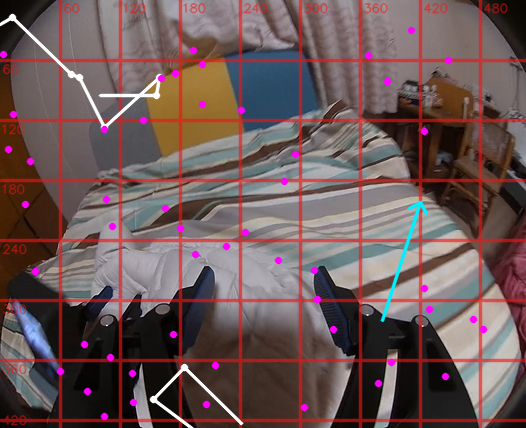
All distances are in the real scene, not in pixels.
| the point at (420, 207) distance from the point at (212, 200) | 0.40 meters |
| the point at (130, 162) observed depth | 0.77 meters |
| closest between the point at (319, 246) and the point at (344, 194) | the point at (319, 246) |
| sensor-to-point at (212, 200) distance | 0.37 meters |
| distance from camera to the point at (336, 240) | 0.27 meters |
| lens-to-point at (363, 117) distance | 1.07 meters |
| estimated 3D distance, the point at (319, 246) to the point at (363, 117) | 1.21 meters |
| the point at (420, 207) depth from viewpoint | 0.29 meters |
